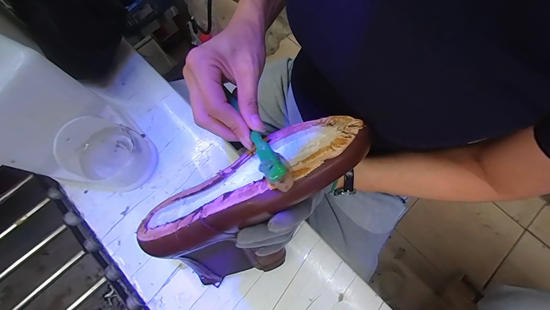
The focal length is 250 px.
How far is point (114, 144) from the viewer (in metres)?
0.378

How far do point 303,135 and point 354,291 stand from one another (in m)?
0.239

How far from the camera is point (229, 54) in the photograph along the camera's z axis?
0.213 m

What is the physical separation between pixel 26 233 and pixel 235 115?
1.469 ft

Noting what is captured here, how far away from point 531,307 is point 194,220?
527 millimetres

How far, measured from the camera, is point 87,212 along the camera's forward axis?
376 millimetres

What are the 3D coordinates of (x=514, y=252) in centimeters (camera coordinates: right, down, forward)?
(106.9, 43.3, 110.0)

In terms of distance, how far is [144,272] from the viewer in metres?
0.346

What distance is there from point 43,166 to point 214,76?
0.296 m

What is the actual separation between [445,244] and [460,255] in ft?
0.217

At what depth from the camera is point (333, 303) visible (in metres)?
0.327

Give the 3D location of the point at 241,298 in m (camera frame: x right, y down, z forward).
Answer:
(-0.045, 0.195, 0.335)

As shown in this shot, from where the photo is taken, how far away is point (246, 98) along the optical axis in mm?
216

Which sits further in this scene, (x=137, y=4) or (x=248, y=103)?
(x=137, y=4)

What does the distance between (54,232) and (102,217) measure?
0.106 m

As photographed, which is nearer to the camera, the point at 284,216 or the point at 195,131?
the point at 284,216

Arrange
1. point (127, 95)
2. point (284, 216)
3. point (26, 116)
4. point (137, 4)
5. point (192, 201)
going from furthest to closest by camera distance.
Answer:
point (137, 4), point (127, 95), point (26, 116), point (192, 201), point (284, 216)

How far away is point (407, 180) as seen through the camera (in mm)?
303

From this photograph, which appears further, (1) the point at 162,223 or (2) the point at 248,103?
(1) the point at 162,223

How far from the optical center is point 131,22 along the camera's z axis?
678mm

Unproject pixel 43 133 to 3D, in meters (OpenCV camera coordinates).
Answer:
(-0.298, -0.027, 0.317)

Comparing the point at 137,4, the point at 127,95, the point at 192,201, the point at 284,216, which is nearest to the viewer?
the point at 284,216

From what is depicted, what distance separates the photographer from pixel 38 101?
0.300 meters
